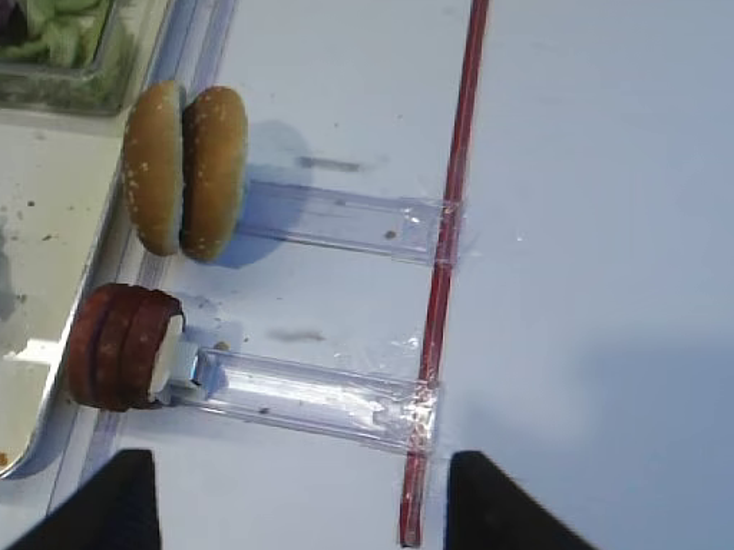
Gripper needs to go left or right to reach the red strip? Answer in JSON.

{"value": "right"}

